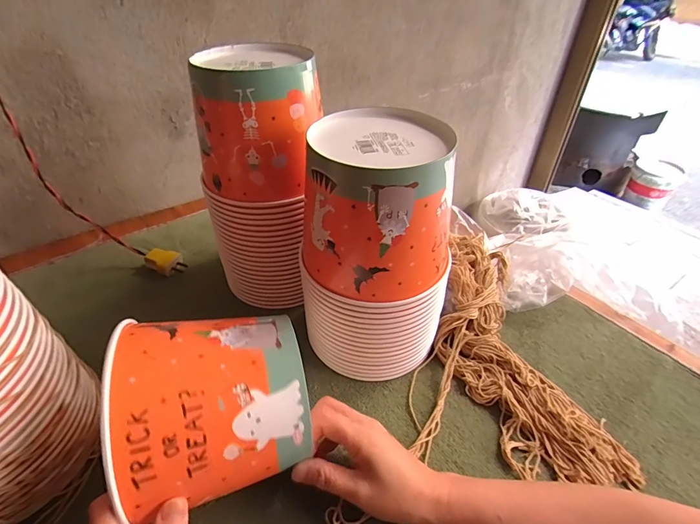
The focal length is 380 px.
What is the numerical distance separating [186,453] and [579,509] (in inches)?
11.83

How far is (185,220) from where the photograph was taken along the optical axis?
68.9 cm

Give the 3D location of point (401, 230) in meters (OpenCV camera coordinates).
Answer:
(0.044, -0.027, 0.320)

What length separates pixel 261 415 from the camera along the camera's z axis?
28.3 cm

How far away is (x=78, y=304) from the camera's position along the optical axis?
533 mm

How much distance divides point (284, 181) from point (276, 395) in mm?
230

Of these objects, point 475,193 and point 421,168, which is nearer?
point 421,168

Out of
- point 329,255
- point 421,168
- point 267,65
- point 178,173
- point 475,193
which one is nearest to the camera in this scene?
point 421,168

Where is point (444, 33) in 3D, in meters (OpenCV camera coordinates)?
(0.231, -0.559, 0.928)

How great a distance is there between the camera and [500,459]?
0.37 m

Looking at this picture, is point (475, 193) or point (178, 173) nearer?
point (178, 173)

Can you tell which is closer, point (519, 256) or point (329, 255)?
point (329, 255)

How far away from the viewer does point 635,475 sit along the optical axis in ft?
1.18

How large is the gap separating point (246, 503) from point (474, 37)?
111.1 centimetres

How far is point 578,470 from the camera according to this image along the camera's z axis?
0.36m

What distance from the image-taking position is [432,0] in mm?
857

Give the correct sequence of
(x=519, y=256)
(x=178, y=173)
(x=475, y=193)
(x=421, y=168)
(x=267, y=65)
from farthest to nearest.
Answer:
(x=475, y=193) > (x=178, y=173) > (x=519, y=256) > (x=267, y=65) > (x=421, y=168)

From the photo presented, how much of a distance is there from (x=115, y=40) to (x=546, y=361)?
0.74 m

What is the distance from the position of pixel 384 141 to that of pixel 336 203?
0.260 feet

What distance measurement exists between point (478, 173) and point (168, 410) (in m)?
1.31

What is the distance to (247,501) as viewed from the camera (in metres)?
0.34

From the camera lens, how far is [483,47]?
1043 mm

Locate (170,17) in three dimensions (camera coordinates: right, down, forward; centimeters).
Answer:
(-27.7, -37.8, 58.9)
